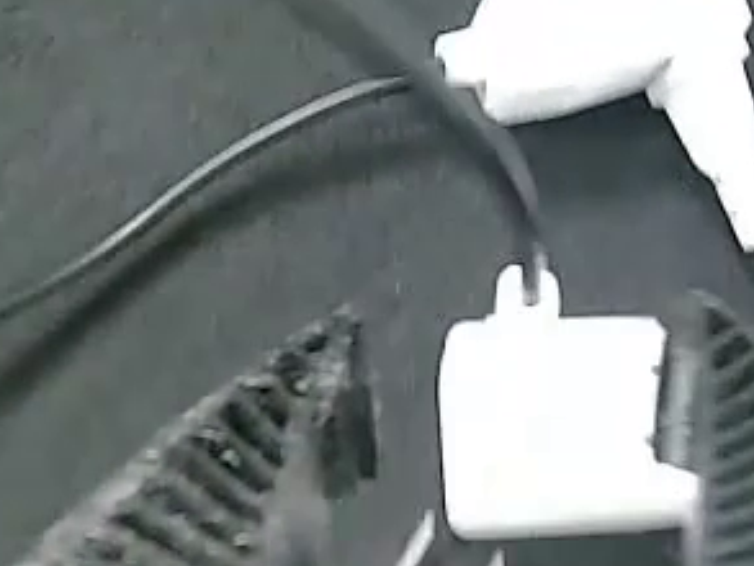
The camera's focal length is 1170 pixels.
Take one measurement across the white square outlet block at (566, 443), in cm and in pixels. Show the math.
True size ≈ 4.4 cm
Endpoints: (557, 289), (572, 533)
Size in the image = sqrt((572 - 557)^2 + (533 - 289)^2) = 244 px
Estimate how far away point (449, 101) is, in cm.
21.9
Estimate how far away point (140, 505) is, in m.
0.097
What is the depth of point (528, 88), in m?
0.218
